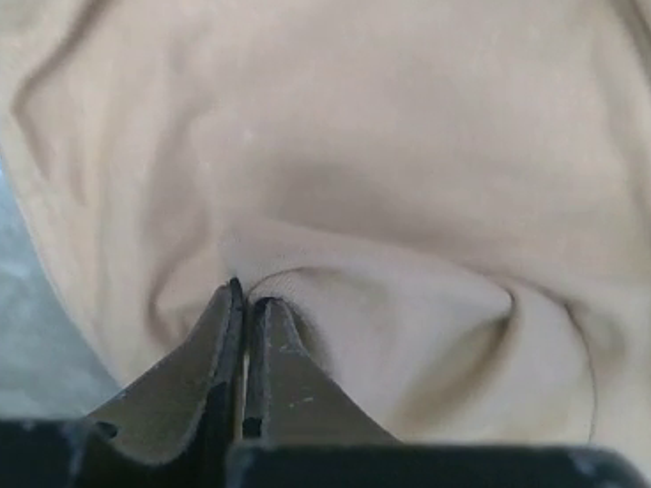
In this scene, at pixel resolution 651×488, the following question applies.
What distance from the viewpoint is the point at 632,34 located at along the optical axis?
222mm

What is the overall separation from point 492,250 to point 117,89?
0.13 metres

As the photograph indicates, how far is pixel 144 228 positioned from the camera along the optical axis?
209mm

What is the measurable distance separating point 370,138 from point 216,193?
2.00 inches

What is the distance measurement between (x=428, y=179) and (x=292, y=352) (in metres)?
0.13

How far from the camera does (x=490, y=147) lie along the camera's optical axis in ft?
0.73

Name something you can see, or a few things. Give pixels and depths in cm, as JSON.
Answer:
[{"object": "tan t-shirt", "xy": [427, 61], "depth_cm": 21.3}]

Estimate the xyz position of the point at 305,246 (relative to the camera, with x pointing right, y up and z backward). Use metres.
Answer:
(-0.006, -0.001, -0.203)

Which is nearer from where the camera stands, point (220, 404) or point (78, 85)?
point (220, 404)

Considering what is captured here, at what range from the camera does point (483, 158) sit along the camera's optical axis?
8.85 inches

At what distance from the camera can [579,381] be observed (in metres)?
0.25

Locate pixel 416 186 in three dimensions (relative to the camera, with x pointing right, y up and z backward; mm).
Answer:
(29, 19, -224)

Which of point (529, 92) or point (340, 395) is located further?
point (529, 92)

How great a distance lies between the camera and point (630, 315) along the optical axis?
0.802 feet

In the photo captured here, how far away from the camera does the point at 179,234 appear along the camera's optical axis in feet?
0.70

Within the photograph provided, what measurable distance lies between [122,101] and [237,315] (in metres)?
0.10

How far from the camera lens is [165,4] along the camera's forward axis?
19.7 centimetres

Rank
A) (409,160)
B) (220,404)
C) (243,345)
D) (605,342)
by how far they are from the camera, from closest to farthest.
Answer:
(220,404) < (243,345) < (409,160) < (605,342)
